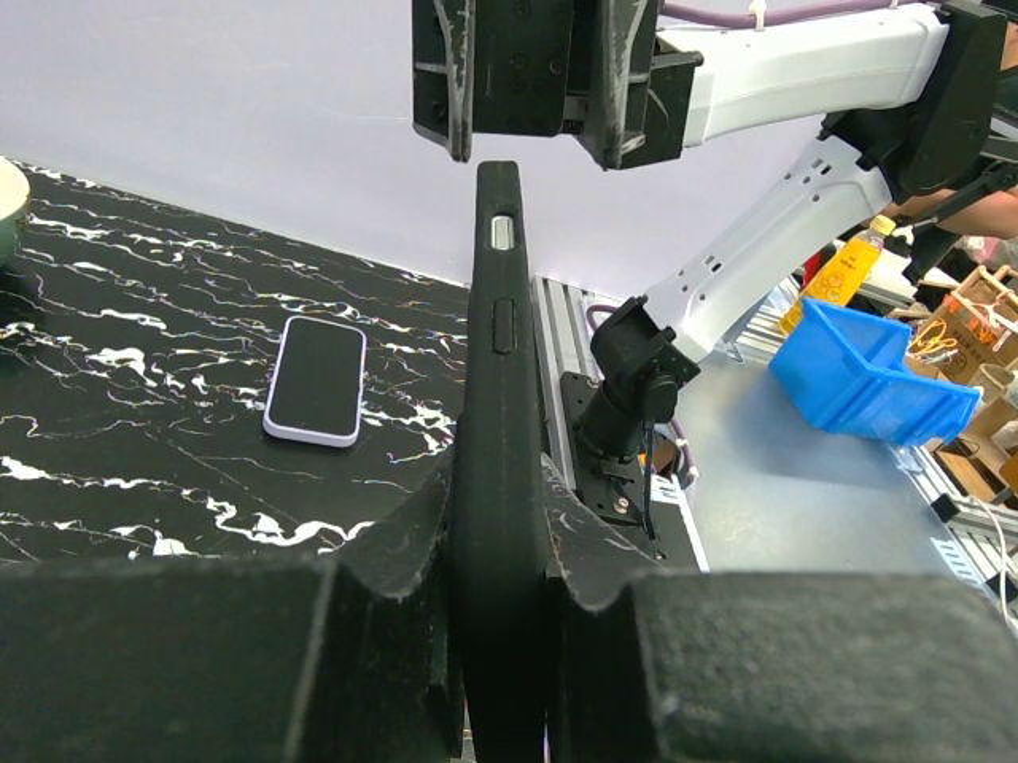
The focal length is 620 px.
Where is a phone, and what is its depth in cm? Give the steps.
Pixel: (315, 390)
Edges: (273, 374), (361, 389)
Size in the image = √((361 − 273)² + (389 − 374)²) = 89 px
Actual size ≈ 7.5 cm
Distance from the camera = focal length × actual size / size in the image = 620 × 7.5 / 89 = 52.2 cm
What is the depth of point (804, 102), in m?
0.386
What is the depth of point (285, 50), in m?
0.651
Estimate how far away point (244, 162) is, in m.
0.720
